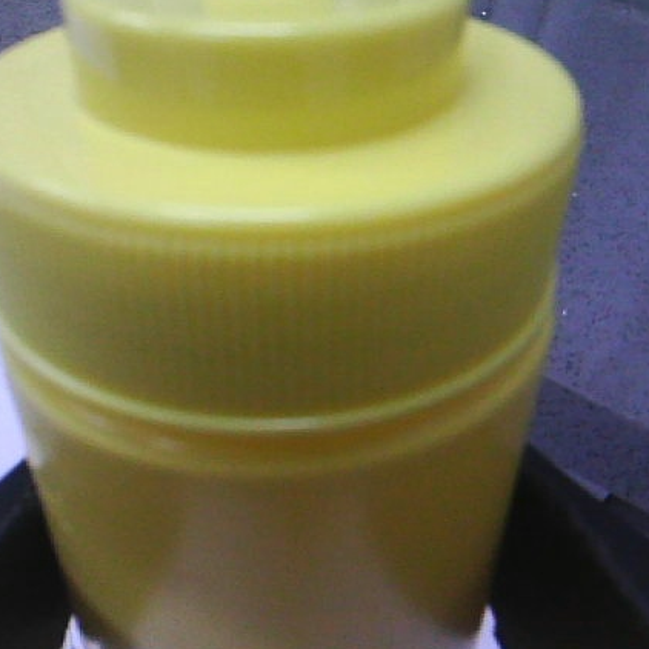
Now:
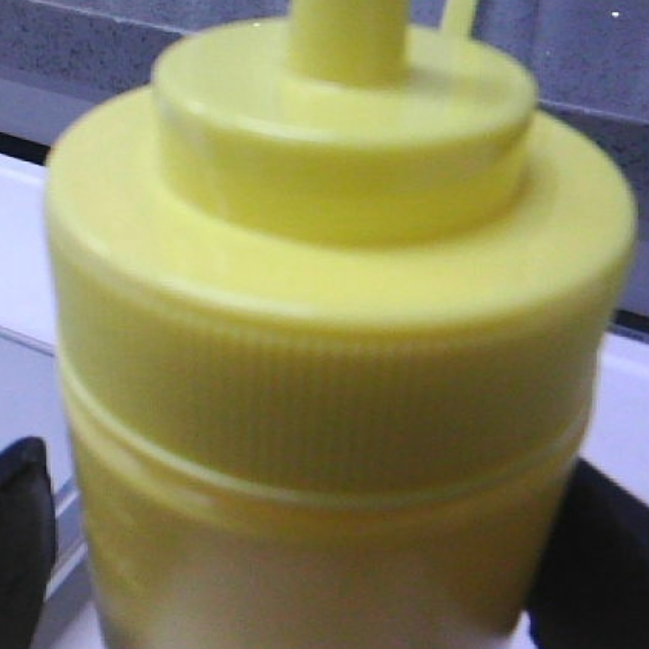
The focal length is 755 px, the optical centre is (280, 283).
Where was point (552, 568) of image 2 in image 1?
on the gripper
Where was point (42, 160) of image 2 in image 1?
out of view
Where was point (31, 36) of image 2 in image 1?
out of view
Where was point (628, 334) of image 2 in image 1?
hidden
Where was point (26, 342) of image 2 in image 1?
out of view
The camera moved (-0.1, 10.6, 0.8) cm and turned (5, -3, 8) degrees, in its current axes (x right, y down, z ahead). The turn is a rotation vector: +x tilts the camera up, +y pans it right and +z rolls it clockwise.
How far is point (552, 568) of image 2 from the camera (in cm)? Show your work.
Same point in image 1: it moves with the camera, so can't triangulate
Depth: about 9.7 cm
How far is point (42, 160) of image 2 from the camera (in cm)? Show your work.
Same point in image 1: out of view, so can't triangulate
Depth: about 44.6 cm
